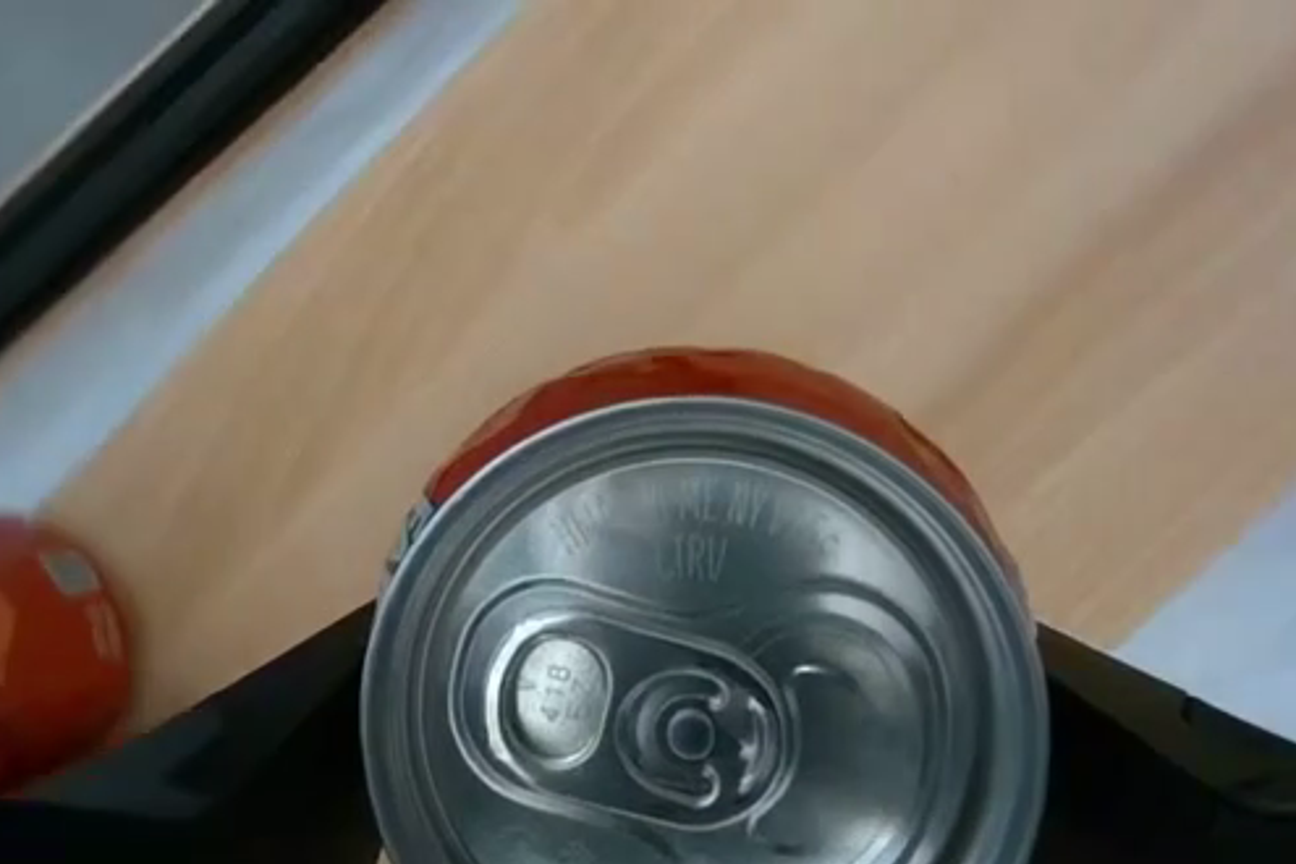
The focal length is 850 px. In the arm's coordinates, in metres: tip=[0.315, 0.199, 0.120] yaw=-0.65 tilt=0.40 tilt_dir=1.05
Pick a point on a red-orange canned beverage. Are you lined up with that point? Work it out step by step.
Red-orange canned beverage: pixel (705, 695)
Where the gripper would land: (653, 627)
Gap right in the picture ≈ 0.003 m
Gap up in the picture ≈ -0.001 m
Picture right, in the arm's axes = (cos(yaw), sin(yaw)) = (cos(-0.65), sin(-0.65)) = (0.796, -0.605)
Picture up, in the arm's axes = (-sin(yaw), cos(yaw)) = (0.605, 0.796)
Move = gap right × picture right + gap up × picture up = 0.003 × (0.796, -0.605) + (-0.001) × (0.605, 0.796) = (0.002, -0.003) m
Goal = tip + move = (0.315, 0.199) + (0.002, -0.003) = (0.317, 0.196) m
Length of the move = √(0.002² + (-0.003)²) = 0.004 m
Lined up (within 0.02 m)? 0.004 < 0.02, so yes
